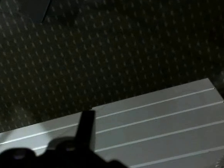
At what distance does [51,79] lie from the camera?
93.1 centimetres

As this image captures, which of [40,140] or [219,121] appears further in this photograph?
[40,140]

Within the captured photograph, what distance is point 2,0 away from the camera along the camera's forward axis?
33.71 inches

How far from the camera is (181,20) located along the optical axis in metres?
0.812

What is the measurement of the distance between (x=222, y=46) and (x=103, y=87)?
38.5 centimetres

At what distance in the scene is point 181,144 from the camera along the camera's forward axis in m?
0.484

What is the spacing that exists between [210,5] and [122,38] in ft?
0.869

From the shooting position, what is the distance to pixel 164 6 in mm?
806

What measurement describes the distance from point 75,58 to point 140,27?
22.4 centimetres

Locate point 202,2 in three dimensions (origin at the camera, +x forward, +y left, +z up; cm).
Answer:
(78.8, -25.3, 22.8)

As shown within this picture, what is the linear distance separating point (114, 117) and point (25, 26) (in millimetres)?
424

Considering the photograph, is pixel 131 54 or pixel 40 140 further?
pixel 131 54

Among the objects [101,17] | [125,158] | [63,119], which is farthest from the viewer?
[101,17]

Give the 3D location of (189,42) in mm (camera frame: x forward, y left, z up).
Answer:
(831, -230, 123)

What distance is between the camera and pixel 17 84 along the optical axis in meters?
0.952

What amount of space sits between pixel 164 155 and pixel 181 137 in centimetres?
5.6

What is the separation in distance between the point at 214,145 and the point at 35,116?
2.264 ft

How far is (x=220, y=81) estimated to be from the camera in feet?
2.828

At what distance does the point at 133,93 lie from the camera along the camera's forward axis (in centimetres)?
91.3

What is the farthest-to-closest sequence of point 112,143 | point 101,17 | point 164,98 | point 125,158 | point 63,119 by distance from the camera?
point 101,17 → point 63,119 → point 164,98 → point 112,143 → point 125,158

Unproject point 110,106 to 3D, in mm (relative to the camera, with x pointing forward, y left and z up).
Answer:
(738, 4, -59)

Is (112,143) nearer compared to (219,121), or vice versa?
(219,121)

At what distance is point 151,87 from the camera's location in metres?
0.897
